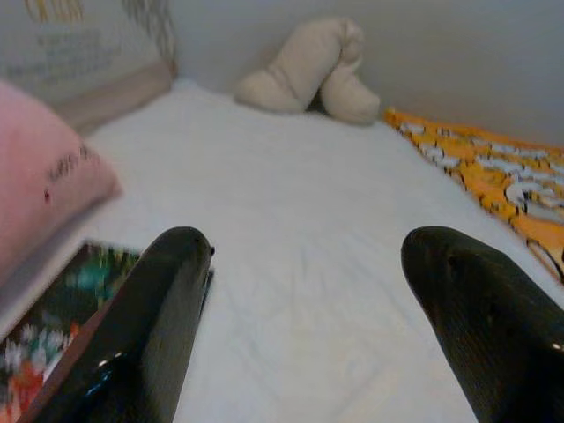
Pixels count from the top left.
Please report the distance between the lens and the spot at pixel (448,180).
84.9 centimetres.
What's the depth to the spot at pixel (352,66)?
112.9 centimetres.
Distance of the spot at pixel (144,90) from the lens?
96.2 centimetres.
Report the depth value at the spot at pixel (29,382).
26.0 centimetres.
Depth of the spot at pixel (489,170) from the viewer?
93.7 centimetres.
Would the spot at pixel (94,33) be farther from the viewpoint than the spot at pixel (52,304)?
Yep.
